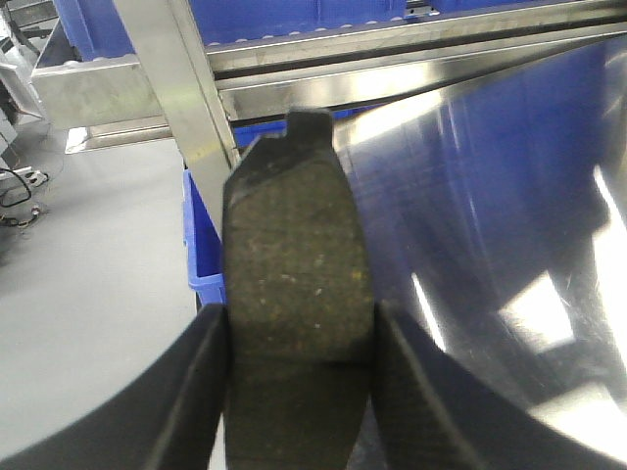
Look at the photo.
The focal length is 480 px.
The spot at x=291, y=341 lies at roughly one hundred eleven millimetres from the camera.
The direct distance between the blue bin at x=201, y=258 and the shiny steel desk at x=509, y=196 works out to five hundred eighty-nine millimetres.
Of the steel post at x=181, y=88 and the spot at x=410, y=350, the one in front from the camera's view is the spot at x=410, y=350.
Measured from the camera, the shiny steel desk at x=509, y=196 is four hundred twenty-eight millimetres away.
The camera is separated from the blue bin at x=201, y=258 by eight hundred seventy-nine millimetres.
From the viewpoint of this photo, the spot at x=126, y=291 is one thousand five hundred sixty-one millimetres away.
Between the steel post at x=181, y=88 and the spot at x=265, y=49, the distance is one hundred eighteen millimetres.
The spot at x=265, y=49 has a depth from the camera of five hundred seventy-two millimetres.
